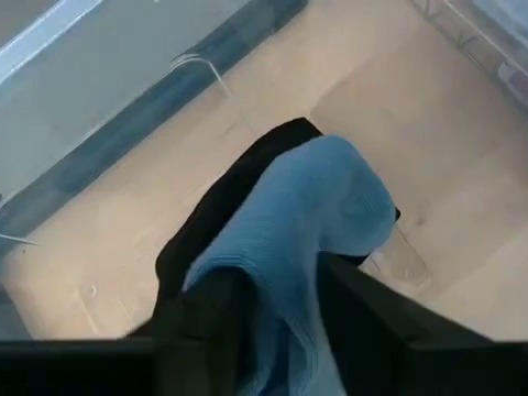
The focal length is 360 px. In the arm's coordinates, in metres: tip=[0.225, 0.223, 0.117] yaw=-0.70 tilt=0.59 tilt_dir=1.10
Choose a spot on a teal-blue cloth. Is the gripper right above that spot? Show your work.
Teal-blue cloth: at (311, 215)
Spot straight below the gripper: (275, 263)
Offset right in the image ≈ 0.011 m
Offset up in the image ≈ 0.013 m
Image right, in the arm's axes = (cos(yaw), sin(yaw)) = (cos(-0.70), sin(-0.70)) = (0.765, -0.644)
Image up, in the arm's axes = (-sin(yaw), cos(yaw)) = (0.644, 0.765)
Move = offset right * image right + offset up * image up = 0.011 * (0.765, -0.644) + 0.013 * (0.644, 0.765) = (0.017, 0.003) m
Target = tip + move = (0.225, 0.223) + (0.017, 0.003) = (0.242, 0.226) m
Length of the move = sqrt(0.017^2 + 0.003^2) = 0.017 m
Lined up (within 0.02 m)? 0.017 < 0.02, so yes
